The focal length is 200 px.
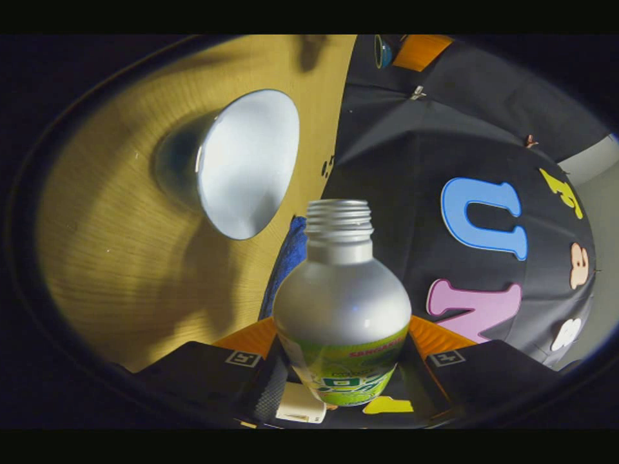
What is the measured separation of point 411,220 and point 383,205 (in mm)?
95

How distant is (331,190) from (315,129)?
0.940ft

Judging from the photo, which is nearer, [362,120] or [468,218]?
[468,218]

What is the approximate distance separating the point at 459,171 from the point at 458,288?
15.42 inches

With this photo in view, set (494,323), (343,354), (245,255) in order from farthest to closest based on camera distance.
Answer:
1. (494,323)
2. (245,255)
3. (343,354)

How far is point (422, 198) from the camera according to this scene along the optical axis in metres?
0.49

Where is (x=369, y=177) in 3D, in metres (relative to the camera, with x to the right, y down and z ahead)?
(0.182, -0.200, 0.579)

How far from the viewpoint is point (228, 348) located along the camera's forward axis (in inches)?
2.91

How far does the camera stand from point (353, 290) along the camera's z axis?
77mm

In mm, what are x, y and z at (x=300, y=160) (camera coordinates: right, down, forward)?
(-19, -136, 306)

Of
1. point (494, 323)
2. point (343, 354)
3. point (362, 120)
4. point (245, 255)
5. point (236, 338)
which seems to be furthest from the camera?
point (362, 120)

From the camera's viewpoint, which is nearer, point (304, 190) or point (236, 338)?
point (236, 338)

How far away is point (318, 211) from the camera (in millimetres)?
89

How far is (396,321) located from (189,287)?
0.14 m

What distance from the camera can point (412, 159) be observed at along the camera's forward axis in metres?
0.49

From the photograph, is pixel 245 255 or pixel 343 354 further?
pixel 245 255

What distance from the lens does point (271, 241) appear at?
274 mm

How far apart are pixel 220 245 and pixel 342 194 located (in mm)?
477

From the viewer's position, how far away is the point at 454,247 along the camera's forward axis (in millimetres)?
391

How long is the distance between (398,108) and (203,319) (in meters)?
0.72

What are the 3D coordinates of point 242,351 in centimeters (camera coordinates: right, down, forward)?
(-4.0, 6.9, 7.9)

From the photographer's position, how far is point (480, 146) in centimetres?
35.1

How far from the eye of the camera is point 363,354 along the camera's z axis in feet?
0.22
